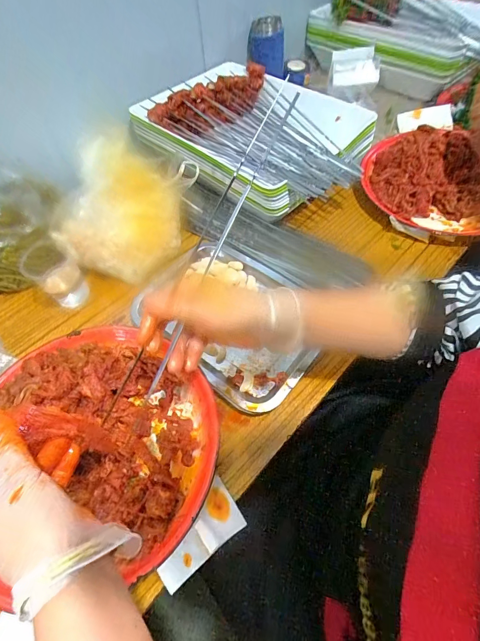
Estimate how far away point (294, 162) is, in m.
0.567
